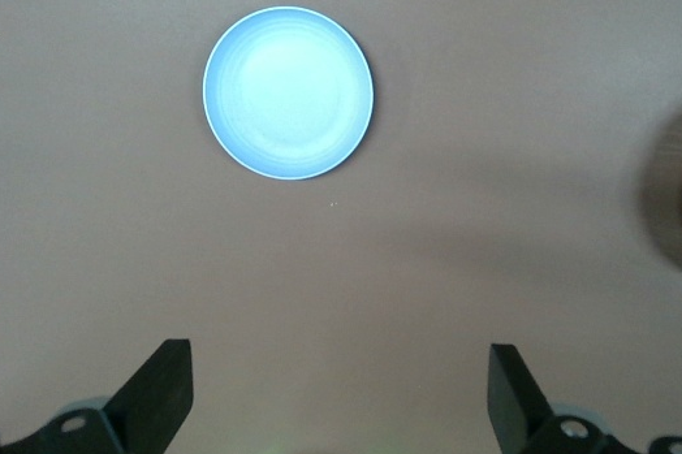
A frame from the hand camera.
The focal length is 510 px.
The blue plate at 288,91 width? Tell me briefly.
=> It measures about 201 mm.
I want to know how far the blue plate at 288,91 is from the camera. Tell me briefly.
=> Looks like 607 mm.
